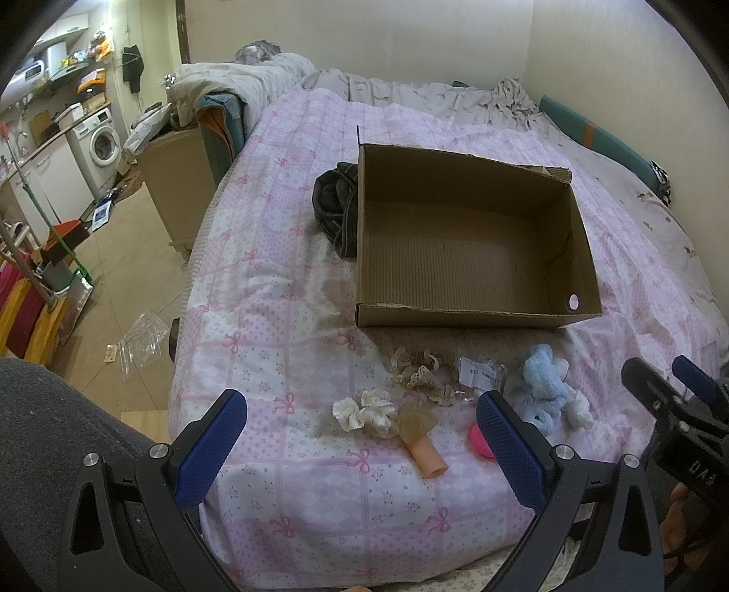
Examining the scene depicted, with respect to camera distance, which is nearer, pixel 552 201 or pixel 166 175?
pixel 552 201

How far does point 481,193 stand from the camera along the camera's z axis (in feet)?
1.087

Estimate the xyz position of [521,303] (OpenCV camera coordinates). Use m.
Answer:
(0.214, -0.008, 0.331)

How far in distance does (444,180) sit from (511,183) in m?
0.091

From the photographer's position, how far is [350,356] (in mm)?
278

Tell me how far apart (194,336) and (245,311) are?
0.079 meters

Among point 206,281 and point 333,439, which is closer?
point 333,439

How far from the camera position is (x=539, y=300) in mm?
333

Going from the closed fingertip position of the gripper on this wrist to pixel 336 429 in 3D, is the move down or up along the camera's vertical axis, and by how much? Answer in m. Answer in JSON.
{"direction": "down", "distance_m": 0.075}

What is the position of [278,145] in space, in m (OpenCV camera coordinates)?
(-0.176, -0.348, 0.501)

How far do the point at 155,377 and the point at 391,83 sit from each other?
1.532 metres

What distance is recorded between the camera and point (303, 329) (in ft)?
0.954

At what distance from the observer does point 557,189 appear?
0.286 m

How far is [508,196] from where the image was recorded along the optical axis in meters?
0.325

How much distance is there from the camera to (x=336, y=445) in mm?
226

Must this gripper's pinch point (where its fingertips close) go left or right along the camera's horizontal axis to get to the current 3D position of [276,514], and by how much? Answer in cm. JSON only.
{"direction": "left", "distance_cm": 7.0}

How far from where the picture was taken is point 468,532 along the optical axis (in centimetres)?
17.3

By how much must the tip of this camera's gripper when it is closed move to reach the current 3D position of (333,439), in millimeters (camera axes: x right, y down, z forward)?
(-24, 82, 102)

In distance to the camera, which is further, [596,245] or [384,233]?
[596,245]

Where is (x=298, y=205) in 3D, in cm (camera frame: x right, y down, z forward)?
(-10.4, -17.4, 43.8)

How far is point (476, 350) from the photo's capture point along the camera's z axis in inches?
11.35

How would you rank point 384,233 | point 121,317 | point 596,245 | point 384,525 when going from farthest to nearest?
1. point 121,317
2. point 596,245
3. point 384,233
4. point 384,525

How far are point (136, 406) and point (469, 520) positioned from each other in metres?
1.006

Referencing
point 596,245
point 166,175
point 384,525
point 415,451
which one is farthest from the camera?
point 166,175

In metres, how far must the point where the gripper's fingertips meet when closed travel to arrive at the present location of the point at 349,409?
0.116

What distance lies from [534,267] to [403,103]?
870mm

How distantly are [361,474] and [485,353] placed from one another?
18.3cm
